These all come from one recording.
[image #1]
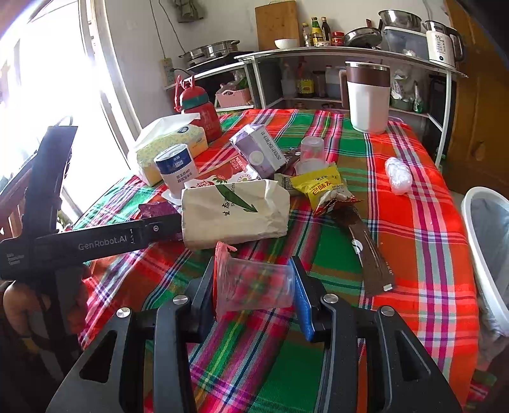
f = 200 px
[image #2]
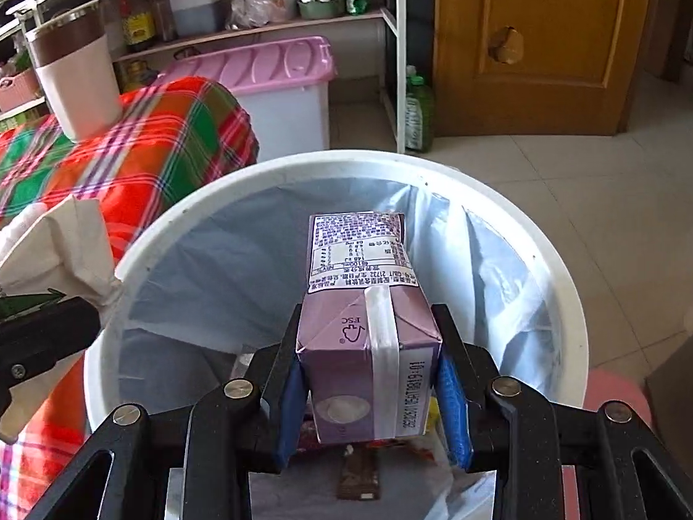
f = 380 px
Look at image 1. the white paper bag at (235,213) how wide 0.05 meters
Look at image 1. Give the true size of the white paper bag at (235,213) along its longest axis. 0.09 meters
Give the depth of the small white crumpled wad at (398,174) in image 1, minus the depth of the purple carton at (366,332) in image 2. 0.07 meters
